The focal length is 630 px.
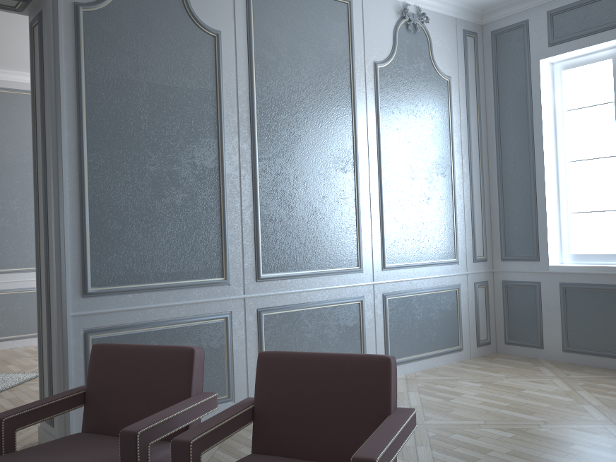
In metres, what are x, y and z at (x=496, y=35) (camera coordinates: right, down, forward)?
(1.51, -1.56, 4.98)

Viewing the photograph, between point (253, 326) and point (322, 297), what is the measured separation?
0.54m

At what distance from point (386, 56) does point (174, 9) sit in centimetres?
162

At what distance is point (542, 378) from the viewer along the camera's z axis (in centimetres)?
412

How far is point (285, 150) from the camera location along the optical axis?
3816 mm

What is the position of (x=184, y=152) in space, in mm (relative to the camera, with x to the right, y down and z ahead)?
(-673, -424, 3396)

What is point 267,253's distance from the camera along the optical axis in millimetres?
3715

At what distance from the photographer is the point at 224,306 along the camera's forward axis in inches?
139

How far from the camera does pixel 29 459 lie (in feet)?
6.14

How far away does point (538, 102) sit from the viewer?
15.4ft

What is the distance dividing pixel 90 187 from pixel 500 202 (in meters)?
3.22

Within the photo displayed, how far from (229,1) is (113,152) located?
3.80 feet

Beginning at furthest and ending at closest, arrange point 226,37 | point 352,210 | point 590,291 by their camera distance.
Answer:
point 590,291
point 352,210
point 226,37

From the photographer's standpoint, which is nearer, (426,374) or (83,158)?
(83,158)

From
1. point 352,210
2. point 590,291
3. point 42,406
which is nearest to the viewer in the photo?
point 42,406

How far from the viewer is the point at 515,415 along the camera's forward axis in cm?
334

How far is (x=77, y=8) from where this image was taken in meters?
3.05

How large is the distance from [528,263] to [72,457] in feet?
12.5

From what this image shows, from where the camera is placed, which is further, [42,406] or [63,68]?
[63,68]

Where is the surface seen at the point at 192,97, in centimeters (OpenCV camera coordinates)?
(-64, -73, 344)

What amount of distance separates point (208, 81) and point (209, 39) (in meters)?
0.24

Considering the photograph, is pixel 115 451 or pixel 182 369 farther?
pixel 182 369

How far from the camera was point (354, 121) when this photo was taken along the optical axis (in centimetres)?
416
